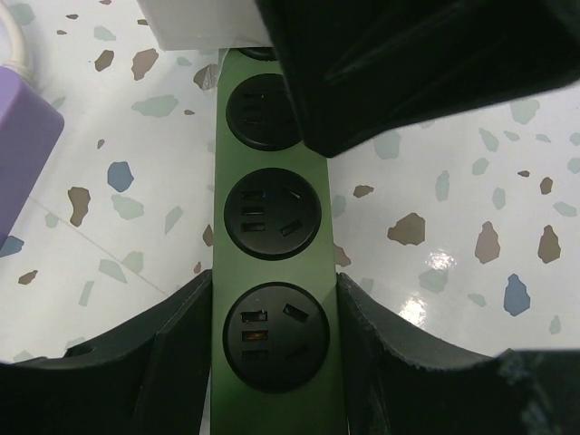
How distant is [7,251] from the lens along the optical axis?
153 millimetres

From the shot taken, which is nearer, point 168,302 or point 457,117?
point 168,302

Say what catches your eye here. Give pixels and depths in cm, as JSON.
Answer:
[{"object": "speckled white table", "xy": [470, 199], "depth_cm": 17.4}]

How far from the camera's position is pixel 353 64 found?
77mm

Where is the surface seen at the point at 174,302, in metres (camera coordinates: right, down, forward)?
(-0.036, 0.025, 0.106)

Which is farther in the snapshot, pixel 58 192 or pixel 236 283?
pixel 58 192

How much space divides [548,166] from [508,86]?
0.489 ft

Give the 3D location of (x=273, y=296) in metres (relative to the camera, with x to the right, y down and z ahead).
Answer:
(-0.008, 0.026, 0.122)

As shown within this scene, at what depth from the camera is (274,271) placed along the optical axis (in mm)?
128

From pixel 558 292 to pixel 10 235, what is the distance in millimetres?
250

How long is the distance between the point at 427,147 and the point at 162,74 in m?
0.14

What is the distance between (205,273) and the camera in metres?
0.14

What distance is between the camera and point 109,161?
0.17 meters

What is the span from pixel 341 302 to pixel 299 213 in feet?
0.12

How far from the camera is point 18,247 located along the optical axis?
0.15 meters

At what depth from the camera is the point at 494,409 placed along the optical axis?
0.03 meters

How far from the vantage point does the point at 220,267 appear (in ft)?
0.42

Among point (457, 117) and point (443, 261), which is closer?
point (443, 261)
